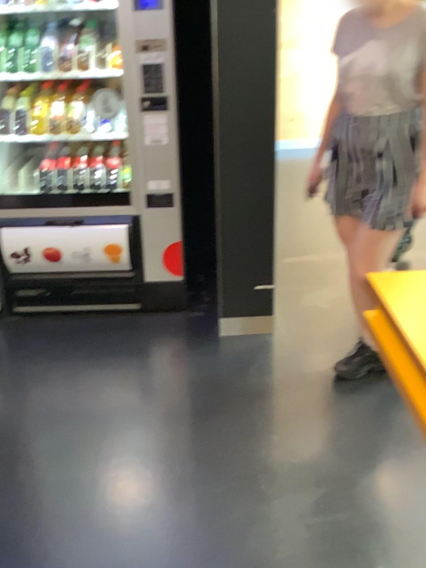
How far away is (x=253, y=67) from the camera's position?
275 cm

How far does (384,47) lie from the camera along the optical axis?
7.83ft

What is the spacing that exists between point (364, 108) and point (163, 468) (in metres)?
1.39

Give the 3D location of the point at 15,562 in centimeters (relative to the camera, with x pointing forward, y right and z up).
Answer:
(197, -57, -79)

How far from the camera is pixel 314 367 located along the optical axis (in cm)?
293

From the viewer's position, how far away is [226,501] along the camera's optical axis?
2.20m

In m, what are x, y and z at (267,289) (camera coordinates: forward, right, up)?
(3.26, 0.25, -0.03)

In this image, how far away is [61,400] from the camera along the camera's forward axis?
2.75 meters

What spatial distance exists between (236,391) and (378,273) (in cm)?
95

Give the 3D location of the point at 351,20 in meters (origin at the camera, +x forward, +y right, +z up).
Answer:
(2.47, 0.47, 0.89)

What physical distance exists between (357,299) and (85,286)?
1.33 meters

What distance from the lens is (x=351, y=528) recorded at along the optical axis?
6.85 ft

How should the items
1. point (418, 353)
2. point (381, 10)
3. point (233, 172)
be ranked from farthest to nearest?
point (233, 172)
point (381, 10)
point (418, 353)

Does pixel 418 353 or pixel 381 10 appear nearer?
pixel 418 353

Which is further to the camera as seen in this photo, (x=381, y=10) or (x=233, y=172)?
(x=233, y=172)

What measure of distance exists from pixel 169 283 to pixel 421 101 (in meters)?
1.53

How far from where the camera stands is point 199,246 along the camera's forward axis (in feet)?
12.8

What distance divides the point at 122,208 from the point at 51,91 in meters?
0.66

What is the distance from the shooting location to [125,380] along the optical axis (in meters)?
2.88

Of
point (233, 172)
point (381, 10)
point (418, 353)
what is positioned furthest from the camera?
point (233, 172)

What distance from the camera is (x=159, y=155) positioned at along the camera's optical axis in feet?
10.4

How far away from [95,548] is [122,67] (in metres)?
1.95
